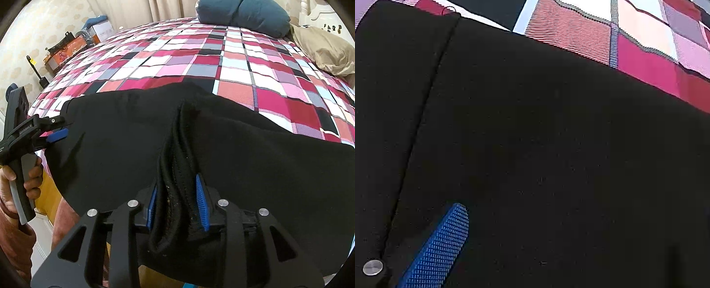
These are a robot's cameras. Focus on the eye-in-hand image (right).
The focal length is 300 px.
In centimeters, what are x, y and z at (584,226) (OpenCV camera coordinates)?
(2.1, 3.5, 12.2)

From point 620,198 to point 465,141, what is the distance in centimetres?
7.3

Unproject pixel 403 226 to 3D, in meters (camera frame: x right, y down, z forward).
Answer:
(-0.044, 0.028, 0.092)

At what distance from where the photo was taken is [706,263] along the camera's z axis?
0.130 meters

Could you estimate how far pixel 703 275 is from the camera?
0.127m

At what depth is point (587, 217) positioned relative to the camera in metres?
0.123

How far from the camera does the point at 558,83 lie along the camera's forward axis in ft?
0.429

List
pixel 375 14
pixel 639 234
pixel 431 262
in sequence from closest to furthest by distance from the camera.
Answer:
pixel 431 262 → pixel 375 14 → pixel 639 234

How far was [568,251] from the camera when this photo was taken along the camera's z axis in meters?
0.116

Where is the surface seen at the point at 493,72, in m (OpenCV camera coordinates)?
(-0.016, -0.029, 0.120)

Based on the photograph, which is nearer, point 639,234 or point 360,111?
point 360,111

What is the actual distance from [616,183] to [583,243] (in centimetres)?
3.2

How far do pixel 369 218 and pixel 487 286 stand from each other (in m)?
0.048

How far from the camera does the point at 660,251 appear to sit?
5.00 inches

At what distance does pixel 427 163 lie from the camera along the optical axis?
0.334 ft

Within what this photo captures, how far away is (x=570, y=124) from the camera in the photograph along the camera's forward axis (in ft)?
0.428

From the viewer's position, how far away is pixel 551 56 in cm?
13.3

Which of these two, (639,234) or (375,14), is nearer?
(375,14)

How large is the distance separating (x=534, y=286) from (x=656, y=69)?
187 mm

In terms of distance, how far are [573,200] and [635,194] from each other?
32mm

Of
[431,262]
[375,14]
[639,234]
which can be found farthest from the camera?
[639,234]

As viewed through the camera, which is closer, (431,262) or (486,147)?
(431,262)

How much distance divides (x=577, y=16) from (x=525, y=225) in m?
0.161
